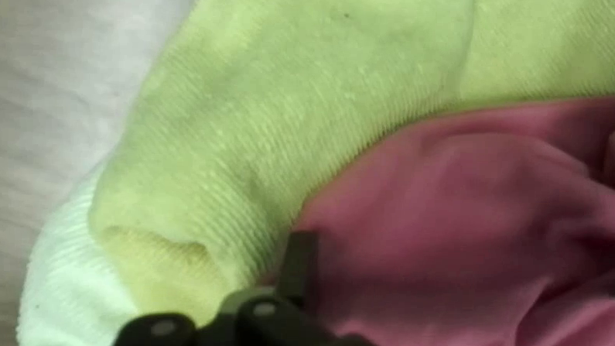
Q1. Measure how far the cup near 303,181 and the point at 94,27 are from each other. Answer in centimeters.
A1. No cup in this image

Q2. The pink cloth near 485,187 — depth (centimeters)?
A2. About 16.8 centimetres

